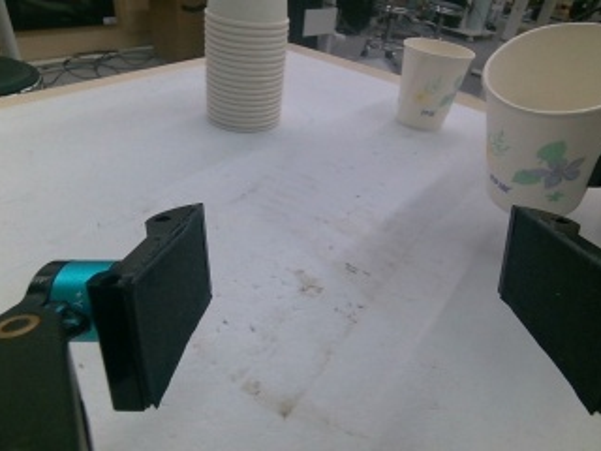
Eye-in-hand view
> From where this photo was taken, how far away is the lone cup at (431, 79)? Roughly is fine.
~41 centimeters
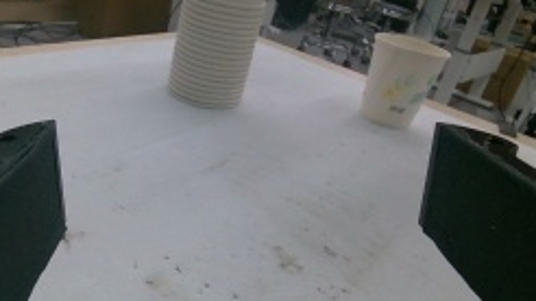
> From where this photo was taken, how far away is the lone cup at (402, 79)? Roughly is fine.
~45 centimeters
